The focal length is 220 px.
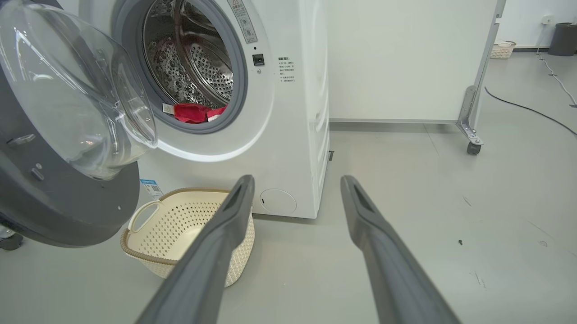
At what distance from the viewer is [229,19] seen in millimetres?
418

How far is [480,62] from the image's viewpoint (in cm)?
87.6

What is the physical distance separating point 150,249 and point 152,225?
64 mm

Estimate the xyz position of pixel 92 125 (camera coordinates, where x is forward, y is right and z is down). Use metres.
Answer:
(0.310, -0.284, -0.077)

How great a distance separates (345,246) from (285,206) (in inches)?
8.01

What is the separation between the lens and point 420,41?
86.9 centimetres

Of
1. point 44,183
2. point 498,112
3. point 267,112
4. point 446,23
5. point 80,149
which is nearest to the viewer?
point 44,183

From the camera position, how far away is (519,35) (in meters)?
2.13

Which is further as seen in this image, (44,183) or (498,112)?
(498,112)

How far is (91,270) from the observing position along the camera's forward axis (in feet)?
2.05

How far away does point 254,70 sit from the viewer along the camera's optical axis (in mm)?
464

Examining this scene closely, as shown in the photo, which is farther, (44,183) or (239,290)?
(239,290)

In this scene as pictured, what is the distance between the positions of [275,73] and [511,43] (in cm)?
291.0

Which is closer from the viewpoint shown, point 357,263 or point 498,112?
point 357,263

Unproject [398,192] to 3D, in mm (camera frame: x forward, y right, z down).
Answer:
(744, 374, 47)

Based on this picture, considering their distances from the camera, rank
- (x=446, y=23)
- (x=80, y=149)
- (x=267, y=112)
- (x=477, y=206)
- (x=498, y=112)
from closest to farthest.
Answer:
(x=80, y=149) < (x=267, y=112) < (x=477, y=206) < (x=446, y=23) < (x=498, y=112)

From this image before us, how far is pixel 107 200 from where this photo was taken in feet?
1.14

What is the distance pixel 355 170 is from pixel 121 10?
816 millimetres

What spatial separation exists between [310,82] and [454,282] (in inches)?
21.56

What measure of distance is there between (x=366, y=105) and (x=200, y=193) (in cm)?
83.3

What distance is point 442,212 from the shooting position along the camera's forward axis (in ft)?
2.12

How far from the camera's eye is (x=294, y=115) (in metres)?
0.48

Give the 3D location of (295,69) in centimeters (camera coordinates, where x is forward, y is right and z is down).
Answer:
(43.2, 1.3, -21.7)
